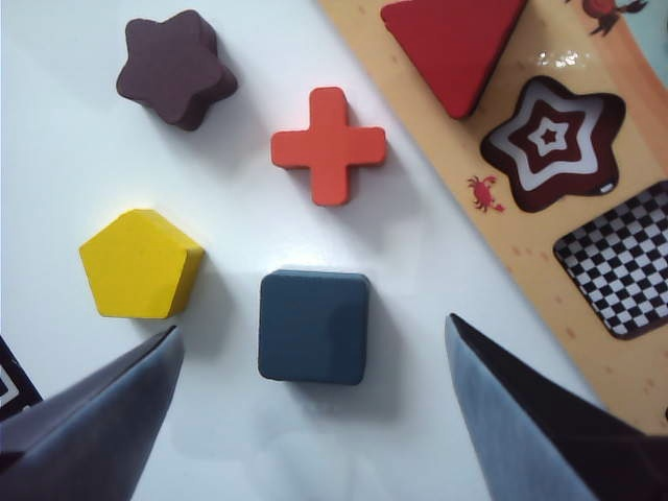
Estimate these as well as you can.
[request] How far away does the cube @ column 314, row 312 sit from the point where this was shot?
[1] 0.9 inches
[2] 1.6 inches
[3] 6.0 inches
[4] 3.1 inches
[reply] [3]
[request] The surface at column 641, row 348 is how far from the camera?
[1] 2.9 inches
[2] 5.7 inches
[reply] [2]
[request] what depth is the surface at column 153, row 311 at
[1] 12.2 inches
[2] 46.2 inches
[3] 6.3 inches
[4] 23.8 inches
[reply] [3]
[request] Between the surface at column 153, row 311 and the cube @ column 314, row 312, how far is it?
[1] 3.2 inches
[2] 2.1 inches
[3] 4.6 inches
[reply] [2]
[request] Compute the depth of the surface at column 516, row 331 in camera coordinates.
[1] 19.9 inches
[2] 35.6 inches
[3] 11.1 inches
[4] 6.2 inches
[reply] [4]
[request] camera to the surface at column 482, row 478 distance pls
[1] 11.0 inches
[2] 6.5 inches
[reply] [2]
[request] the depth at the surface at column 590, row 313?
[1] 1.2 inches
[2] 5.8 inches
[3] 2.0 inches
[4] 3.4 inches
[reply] [2]
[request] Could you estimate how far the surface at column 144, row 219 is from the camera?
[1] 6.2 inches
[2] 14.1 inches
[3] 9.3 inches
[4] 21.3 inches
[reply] [1]
